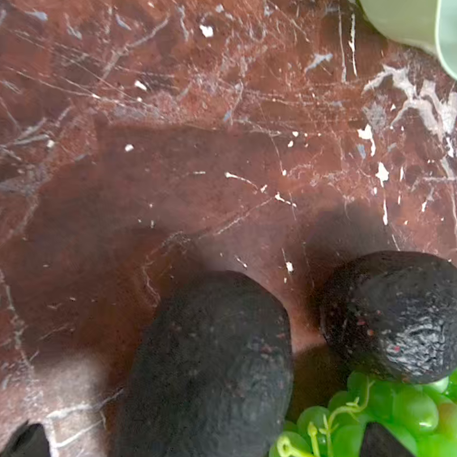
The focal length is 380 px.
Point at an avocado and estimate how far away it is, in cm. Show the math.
Position in the image: (208, 393)
Endpoints: (128, 380), (282, 424)
Span in pixels = √((282 - 128)² + (424 - 380)²) = 160 px
True span ≈ 5.6 cm
Distance = focal length × true span / span in pixels = 380 × 5.6 / 160 = 13.3 cm
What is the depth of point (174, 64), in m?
0.170
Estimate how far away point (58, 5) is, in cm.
14.9
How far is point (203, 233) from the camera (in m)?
0.176
